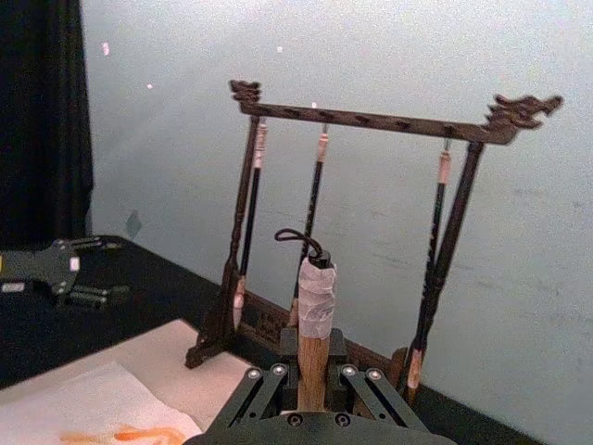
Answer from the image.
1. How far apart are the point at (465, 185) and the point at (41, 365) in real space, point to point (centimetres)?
51.5 cm
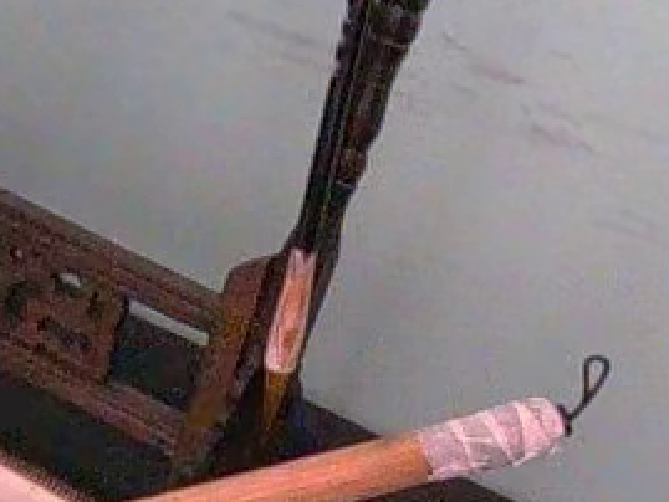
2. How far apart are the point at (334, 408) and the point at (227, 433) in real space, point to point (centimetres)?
20.2 cm
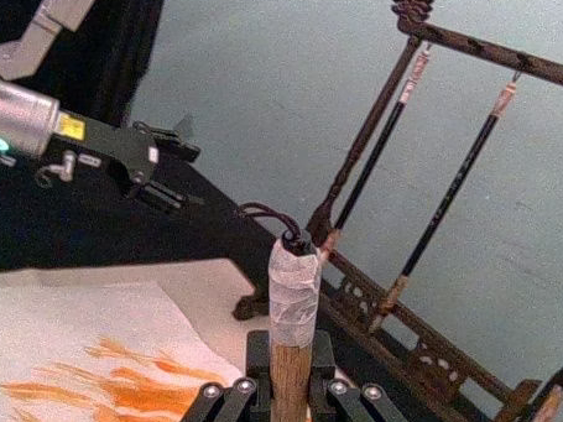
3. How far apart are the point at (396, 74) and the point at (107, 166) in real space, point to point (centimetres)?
28.6 cm
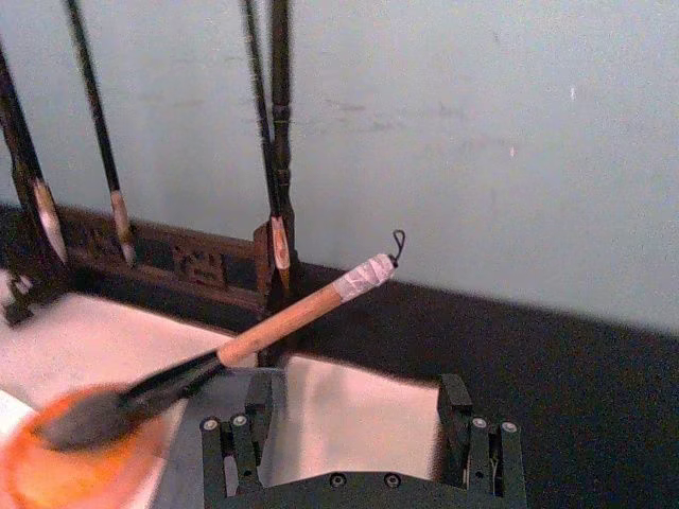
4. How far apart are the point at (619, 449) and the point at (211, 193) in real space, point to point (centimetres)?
46.4 cm
